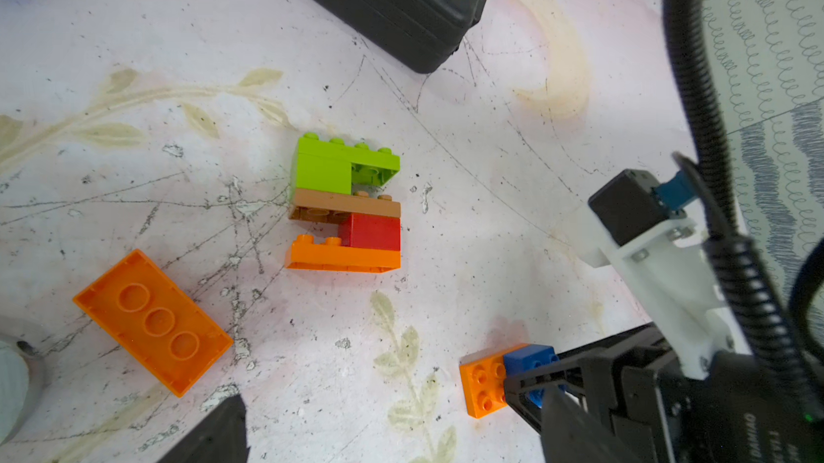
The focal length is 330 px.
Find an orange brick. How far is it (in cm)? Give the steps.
Pixel: (134, 301)
Edge pixels: (105, 273), (205, 371)
Apparent size = sqrt((205 - 105)^2 + (371 - 273)^2) = 140 px
True size: about 6.4 cm
Depth = focal length * true size / apparent size = 330 * 6.4 / 140 = 15.1 cm
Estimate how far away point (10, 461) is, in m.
0.14
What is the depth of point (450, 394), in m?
0.23
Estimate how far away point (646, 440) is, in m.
0.14
